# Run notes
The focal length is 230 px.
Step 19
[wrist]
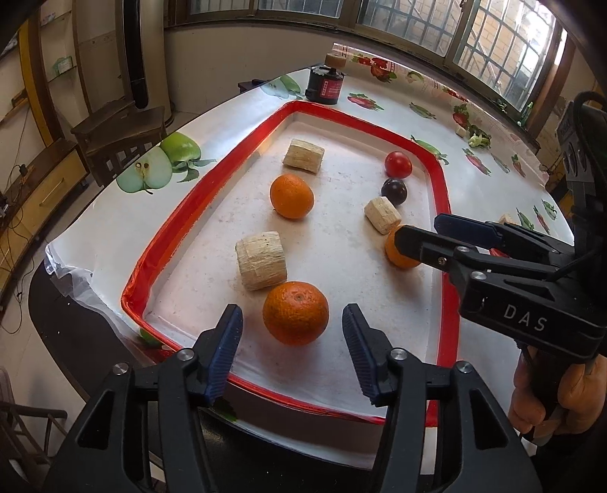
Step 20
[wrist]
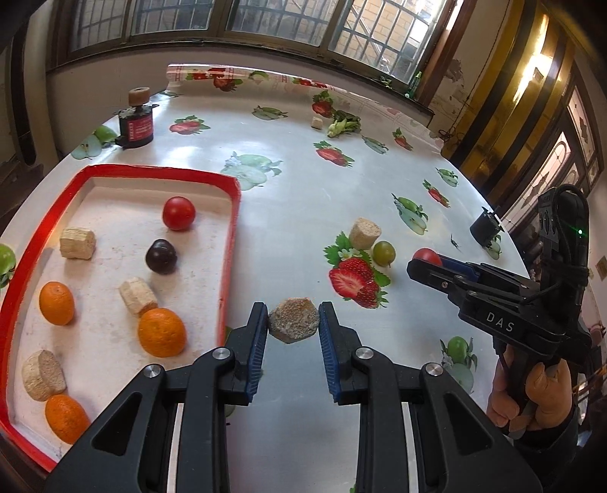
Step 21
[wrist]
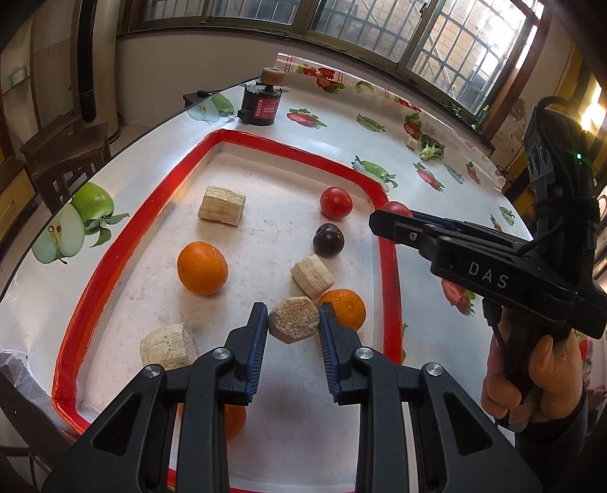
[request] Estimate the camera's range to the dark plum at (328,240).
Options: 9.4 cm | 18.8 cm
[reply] 18.8 cm
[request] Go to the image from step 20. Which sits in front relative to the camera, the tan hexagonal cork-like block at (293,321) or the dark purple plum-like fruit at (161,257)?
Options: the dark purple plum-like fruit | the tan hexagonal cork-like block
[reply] the tan hexagonal cork-like block
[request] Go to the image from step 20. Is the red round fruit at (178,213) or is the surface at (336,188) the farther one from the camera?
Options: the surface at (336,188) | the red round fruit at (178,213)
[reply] the surface at (336,188)
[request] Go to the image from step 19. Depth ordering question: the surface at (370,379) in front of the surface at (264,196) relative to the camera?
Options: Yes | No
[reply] Yes
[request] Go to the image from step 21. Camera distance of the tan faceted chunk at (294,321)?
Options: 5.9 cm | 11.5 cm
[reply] 11.5 cm
